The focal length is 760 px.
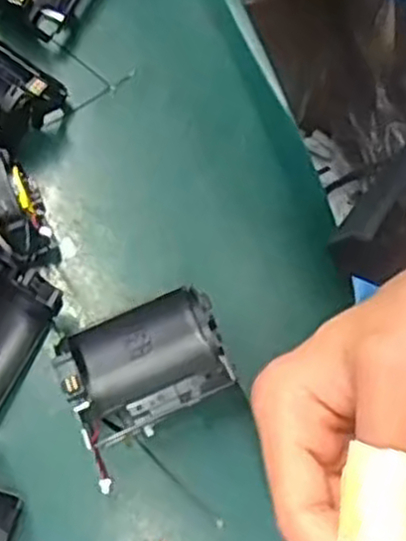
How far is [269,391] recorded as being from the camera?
0.281 metres

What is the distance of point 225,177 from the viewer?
1.317 ft

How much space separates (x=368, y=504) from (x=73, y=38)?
0.965 feet

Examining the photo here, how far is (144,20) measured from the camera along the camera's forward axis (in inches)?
16.82

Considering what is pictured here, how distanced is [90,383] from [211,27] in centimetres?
20.3

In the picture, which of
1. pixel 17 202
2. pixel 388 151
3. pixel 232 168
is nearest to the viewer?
pixel 17 202

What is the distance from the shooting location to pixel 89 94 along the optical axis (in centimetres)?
40.6

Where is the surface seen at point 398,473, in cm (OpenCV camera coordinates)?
(6.0, 6.2, 24.7)

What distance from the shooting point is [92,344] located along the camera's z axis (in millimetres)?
355

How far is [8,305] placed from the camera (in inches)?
14.20

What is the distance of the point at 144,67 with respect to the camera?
419mm

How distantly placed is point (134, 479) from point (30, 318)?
89 millimetres

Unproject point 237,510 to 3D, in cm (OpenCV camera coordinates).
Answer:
(1.5, 10.8, 35.5)

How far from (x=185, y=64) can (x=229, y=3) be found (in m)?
0.041

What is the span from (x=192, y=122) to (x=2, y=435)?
18.7cm

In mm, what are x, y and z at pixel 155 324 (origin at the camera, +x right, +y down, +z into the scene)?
(-23, 25, 362)

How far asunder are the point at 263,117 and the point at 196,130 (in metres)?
0.036

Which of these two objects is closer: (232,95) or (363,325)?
(363,325)

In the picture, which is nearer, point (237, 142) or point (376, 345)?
point (376, 345)

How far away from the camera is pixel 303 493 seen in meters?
0.266

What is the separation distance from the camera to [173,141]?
1.340 feet

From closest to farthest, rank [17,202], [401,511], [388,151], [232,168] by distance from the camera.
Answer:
[401,511], [17,202], [232,168], [388,151]

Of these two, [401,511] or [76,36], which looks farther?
[76,36]
